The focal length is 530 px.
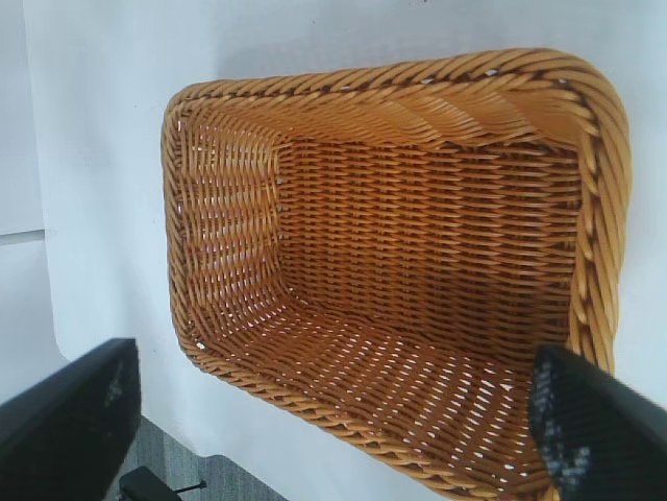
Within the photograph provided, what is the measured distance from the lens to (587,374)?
10.2 cm

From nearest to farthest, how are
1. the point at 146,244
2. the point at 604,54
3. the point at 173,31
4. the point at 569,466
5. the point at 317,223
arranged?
the point at 569,466 → the point at 604,54 → the point at 317,223 → the point at 173,31 → the point at 146,244

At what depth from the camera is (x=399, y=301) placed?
344 millimetres

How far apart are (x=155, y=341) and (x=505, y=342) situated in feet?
1.421

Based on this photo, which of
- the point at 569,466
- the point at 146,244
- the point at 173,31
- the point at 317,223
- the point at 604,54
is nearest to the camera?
the point at 569,466

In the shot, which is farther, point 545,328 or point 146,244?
point 146,244

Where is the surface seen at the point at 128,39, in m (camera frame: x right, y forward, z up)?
(-0.213, 0.527, 0.201)

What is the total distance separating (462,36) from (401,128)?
0.063 meters

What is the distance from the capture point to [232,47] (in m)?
0.424

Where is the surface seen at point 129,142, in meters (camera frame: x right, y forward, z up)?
(-0.226, 0.561, 0.105)

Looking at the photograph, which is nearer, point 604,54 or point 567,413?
point 567,413

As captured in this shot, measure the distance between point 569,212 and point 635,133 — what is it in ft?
0.151

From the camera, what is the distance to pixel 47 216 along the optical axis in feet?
2.473

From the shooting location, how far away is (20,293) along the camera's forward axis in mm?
785

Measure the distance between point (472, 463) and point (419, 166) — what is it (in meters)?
0.166

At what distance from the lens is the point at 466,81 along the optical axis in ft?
0.680

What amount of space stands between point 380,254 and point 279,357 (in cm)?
9.5

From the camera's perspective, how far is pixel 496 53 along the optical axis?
0.199 meters

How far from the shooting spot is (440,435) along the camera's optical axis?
0.863 feet

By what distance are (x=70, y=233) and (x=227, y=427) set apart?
1.209ft

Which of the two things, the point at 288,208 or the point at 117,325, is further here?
the point at 117,325

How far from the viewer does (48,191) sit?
735mm

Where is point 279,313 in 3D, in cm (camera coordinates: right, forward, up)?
(-4.7, 40.1, -5.5)
